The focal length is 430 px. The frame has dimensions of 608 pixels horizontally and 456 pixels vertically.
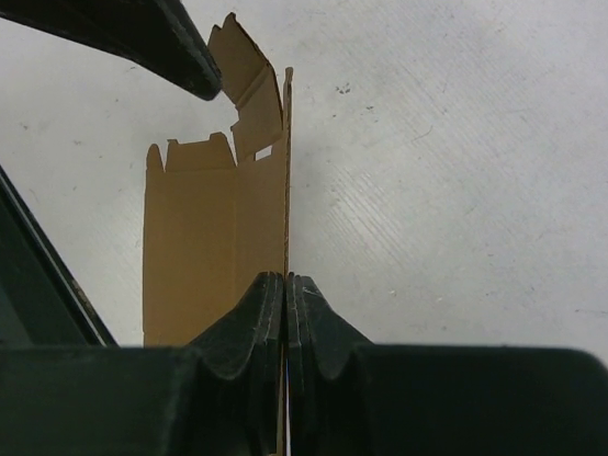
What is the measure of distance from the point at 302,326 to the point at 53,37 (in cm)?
39.8

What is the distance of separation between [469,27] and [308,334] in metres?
0.340

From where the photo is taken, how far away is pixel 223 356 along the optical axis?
0.076m

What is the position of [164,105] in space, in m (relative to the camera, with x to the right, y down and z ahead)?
(-0.117, -0.102, 0.352)

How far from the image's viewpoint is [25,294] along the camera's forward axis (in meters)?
0.343

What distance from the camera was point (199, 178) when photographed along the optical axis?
12.65 inches

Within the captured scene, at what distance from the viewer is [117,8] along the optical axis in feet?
0.378

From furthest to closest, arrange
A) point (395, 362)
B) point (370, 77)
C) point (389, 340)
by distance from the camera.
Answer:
point (370, 77) → point (389, 340) → point (395, 362)

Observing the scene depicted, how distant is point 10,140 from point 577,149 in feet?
1.513

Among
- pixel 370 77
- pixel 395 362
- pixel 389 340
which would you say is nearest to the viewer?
pixel 395 362

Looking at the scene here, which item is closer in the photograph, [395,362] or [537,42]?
[395,362]

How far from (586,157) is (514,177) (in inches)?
2.18

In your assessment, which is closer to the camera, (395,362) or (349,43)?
(395,362)

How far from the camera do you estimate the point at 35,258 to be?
0.346m

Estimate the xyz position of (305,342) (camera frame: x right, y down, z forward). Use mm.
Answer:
(0, 22, 85)

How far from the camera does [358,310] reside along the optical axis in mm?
326

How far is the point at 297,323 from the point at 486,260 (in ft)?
0.877

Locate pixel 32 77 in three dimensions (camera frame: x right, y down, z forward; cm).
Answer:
(-23.9, -13.3, 36.2)

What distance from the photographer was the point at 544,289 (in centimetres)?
32.0

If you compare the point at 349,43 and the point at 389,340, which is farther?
the point at 349,43

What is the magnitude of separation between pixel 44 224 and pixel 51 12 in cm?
27.4

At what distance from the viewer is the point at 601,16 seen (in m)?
0.338

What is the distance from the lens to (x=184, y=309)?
1.034 feet
